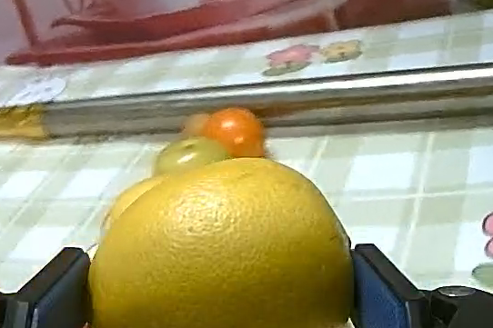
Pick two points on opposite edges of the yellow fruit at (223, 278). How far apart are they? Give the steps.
Physical size ≈ 5.0 cm
Edges: (89, 278), (351, 278)
Size in pixels = 351 − 89 = 262 px
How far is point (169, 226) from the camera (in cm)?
12.2
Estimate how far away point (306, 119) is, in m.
0.42
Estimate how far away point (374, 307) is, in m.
0.11
